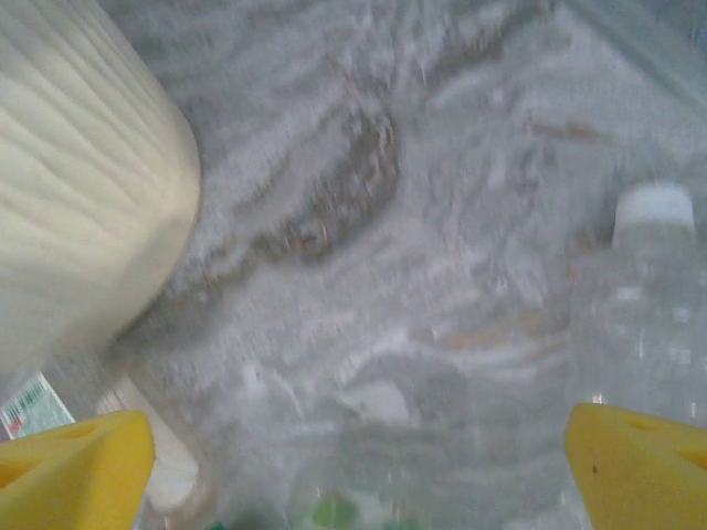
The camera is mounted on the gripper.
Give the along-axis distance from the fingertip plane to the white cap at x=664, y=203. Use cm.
About 11.3 centimeters along the axis.

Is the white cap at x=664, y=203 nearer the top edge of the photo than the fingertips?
Yes.

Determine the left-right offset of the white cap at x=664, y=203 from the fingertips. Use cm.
13.7 centimeters to the right to line up with the white cap at x=664, y=203.

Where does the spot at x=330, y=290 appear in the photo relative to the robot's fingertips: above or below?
The spot at x=330, y=290 appears above the robot's fingertips in the photo.

